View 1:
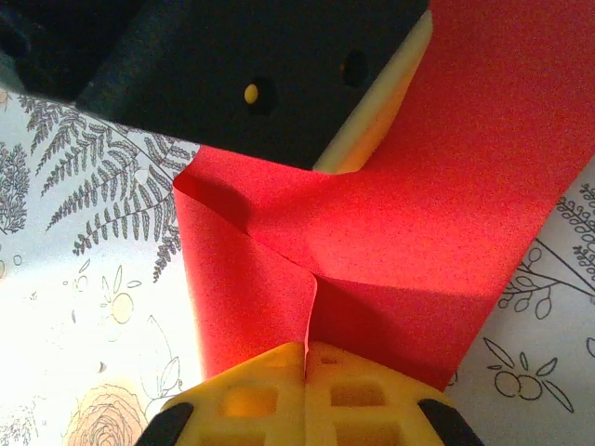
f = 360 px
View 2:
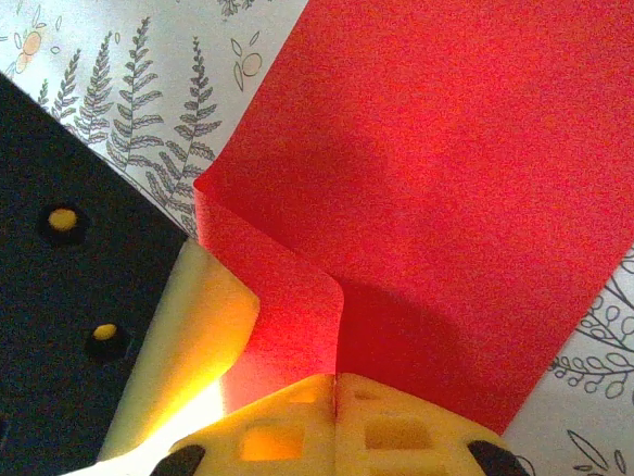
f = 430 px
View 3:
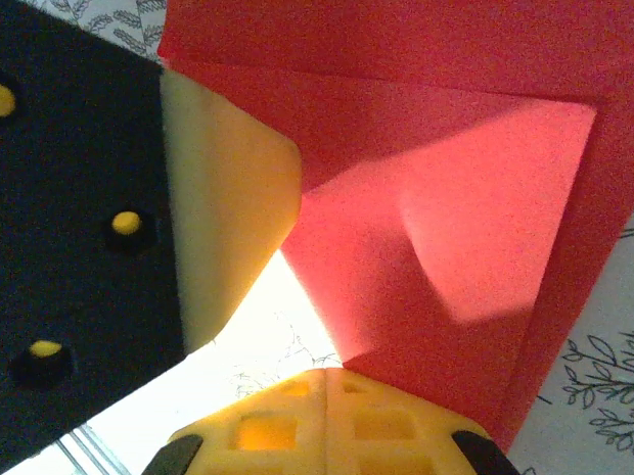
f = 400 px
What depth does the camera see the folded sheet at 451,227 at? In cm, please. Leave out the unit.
6.8
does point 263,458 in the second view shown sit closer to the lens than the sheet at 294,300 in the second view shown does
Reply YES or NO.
YES
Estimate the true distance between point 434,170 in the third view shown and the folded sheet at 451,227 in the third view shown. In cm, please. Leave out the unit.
1.0
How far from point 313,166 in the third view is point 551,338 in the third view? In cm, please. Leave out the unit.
5.2
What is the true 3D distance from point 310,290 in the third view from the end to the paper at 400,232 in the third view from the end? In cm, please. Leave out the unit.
2.9
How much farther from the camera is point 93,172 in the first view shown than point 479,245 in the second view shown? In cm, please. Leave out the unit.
6.2
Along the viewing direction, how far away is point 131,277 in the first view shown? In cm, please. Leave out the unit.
12.8
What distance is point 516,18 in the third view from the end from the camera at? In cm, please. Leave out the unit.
9.1
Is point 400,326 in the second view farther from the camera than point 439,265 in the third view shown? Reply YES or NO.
YES
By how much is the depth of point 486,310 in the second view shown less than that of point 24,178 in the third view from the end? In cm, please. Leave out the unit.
8.4
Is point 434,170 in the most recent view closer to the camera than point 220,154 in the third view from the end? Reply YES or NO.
YES
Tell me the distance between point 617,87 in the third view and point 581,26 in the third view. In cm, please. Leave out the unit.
0.9
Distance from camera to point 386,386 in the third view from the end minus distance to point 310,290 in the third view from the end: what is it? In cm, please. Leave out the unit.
-3.1
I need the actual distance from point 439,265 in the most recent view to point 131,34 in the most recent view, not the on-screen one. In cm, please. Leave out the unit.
9.6
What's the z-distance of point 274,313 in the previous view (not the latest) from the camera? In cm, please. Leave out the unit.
10.6
